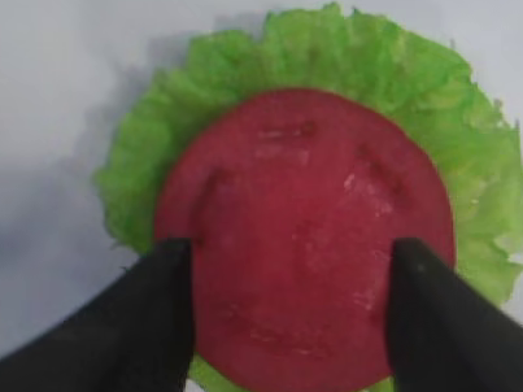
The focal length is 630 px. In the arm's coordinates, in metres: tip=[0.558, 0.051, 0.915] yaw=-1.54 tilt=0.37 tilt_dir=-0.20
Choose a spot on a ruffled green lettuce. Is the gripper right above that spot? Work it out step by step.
Ruffled green lettuce: pixel (362, 57)
Going straight down, the gripper lands at: (277, 248)
Gap right in the picture ≈ 0.024 m
Gap up in the picture ≈ 0.051 m
Picture right, in the arm's axes = (cos(yaw), sin(yaw)) = (cos(-1.54), sin(-1.54)) = (0.031, -1.000)
Picture up, in the arm's axes = (-sin(yaw), cos(yaw)) = (1.000, 0.031)
Move = gap right × picture right + gap up × picture up = 0.024 × (0.031, -1.000) + 0.051 × (1.000, 0.031) = (0.052, -0.022) m
Goal = tip + move = (0.558, 0.051) + (0.052, -0.022) = (0.610, 0.029) m
Length of the move = √(0.052² + (-0.022)²) = 0.056 m
Lined up (within 0.02 m)? 0.056 ≥ 0.02, so no
